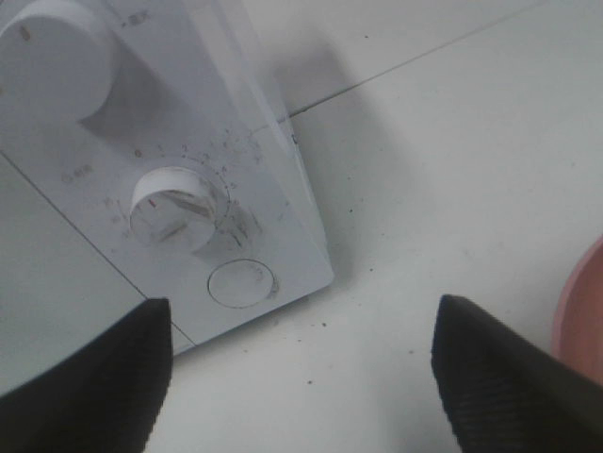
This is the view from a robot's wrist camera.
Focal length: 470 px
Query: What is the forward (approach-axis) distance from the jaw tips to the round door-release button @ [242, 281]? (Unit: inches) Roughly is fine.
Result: 5 inches.
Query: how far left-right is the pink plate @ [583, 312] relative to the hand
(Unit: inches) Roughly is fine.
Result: Right by 5 inches.
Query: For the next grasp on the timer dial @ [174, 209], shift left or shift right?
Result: Left.
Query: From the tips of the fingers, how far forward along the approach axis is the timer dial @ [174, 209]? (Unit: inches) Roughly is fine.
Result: 3 inches.
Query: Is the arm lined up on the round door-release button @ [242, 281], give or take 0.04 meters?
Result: Nope.
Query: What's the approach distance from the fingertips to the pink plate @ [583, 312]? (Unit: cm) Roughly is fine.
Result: 6 centimeters.
